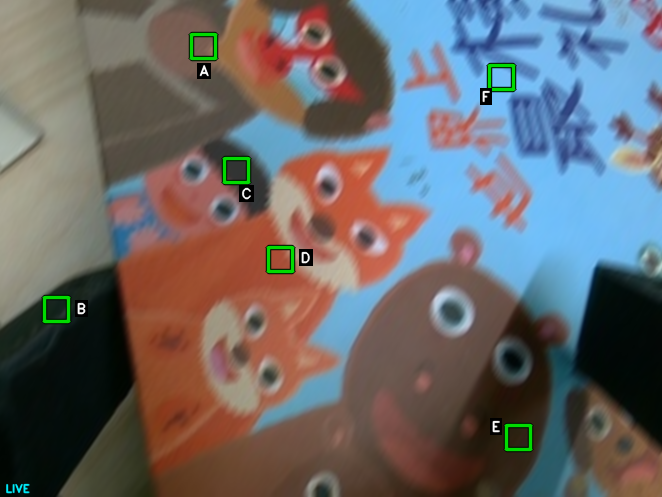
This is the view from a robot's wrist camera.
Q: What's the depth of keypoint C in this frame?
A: 0.085 m
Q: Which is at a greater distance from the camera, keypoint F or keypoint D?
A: Keypoint F
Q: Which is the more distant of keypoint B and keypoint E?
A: Keypoint E
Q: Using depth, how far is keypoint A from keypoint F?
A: 0.070 m
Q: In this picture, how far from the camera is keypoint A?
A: 0.091 m
